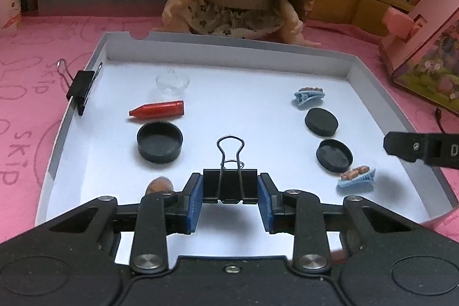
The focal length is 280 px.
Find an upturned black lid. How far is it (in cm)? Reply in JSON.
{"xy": [159, 140], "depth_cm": 20.0}
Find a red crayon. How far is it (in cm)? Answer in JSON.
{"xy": [158, 109], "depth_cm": 22.0}
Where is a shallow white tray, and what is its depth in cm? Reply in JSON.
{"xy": [264, 113], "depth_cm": 26.1}
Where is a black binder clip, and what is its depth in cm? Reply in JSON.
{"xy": [230, 176], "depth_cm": 15.1}
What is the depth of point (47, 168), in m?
0.134
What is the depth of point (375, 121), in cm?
28.7
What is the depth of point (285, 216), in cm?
9.9
